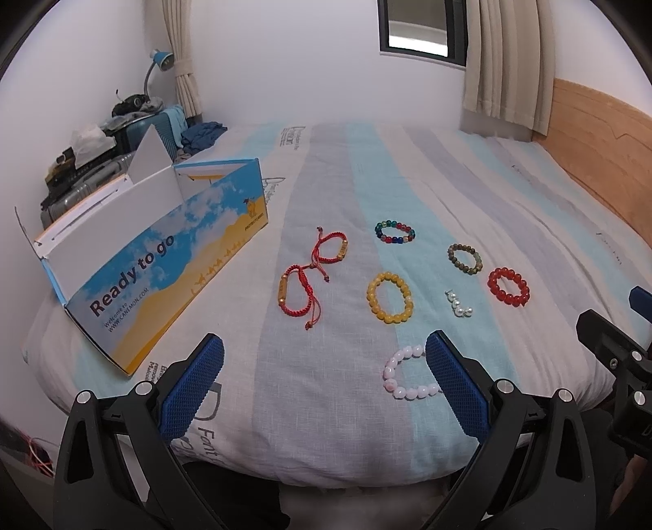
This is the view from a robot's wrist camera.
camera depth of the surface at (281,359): 23.2 cm
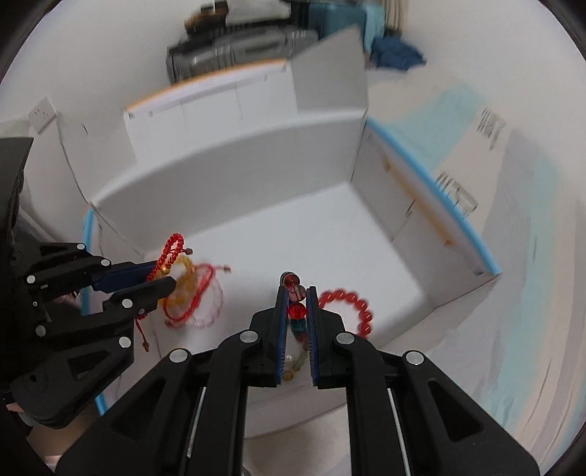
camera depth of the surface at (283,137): 22.0 cm
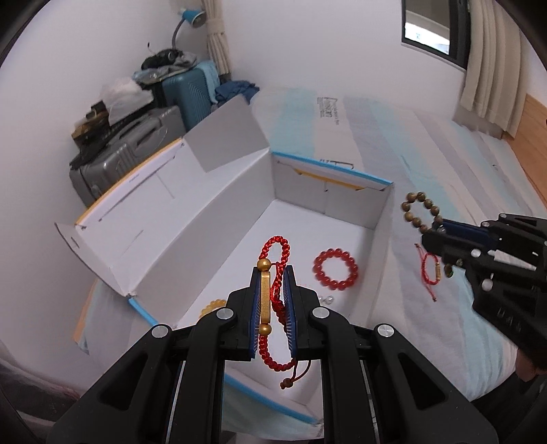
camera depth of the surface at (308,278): 32.1 cm
